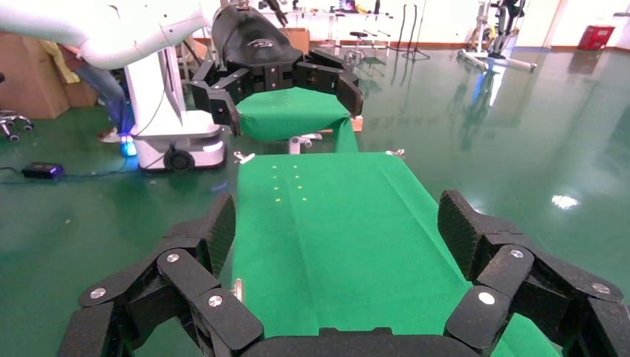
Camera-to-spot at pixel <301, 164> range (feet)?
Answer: about 3.6 ft
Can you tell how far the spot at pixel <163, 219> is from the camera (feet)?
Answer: about 5.2 ft
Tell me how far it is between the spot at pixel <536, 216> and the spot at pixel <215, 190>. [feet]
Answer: about 5.8 ft
